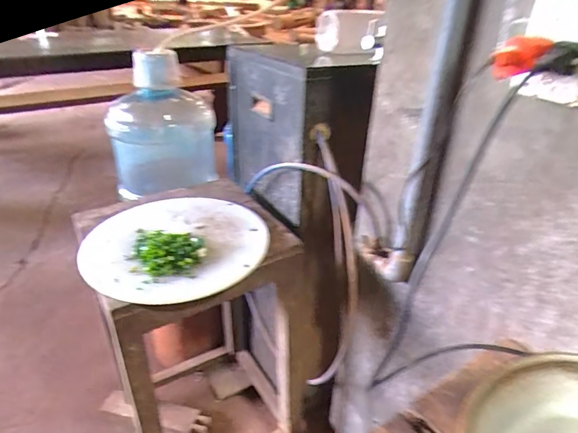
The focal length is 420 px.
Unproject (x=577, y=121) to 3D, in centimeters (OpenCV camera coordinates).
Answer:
(32.1, -10.6, 46.3)

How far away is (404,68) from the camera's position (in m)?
0.607

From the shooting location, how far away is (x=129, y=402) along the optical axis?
1153mm

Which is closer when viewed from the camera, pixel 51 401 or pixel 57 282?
pixel 51 401

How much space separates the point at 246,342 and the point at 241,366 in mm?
75

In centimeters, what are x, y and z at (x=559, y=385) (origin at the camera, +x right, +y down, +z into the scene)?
(27.8, 17.4, 42.8)

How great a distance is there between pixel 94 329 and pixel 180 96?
0.883m

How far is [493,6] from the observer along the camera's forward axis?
0.508 metres

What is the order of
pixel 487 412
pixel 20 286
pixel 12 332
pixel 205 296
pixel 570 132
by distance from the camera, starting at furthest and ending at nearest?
pixel 20 286, pixel 12 332, pixel 205 296, pixel 570 132, pixel 487 412

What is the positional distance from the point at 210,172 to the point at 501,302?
0.731m

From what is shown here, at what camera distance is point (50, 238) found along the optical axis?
6.369 feet

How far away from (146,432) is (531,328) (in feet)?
2.229

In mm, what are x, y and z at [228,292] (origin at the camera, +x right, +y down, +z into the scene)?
(-101, 127, 695)

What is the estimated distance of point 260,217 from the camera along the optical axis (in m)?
0.848

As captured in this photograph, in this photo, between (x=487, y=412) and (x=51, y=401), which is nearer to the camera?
(x=487, y=412)

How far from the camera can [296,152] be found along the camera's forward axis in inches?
31.73

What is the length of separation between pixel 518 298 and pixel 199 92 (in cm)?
187.3

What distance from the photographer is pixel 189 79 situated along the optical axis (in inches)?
108.39

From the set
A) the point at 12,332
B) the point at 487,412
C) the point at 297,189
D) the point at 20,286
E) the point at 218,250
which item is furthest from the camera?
the point at 20,286

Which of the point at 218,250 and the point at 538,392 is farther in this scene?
the point at 218,250

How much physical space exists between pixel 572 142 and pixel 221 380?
1105 mm

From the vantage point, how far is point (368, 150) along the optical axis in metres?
0.743

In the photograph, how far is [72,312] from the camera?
1.503 m
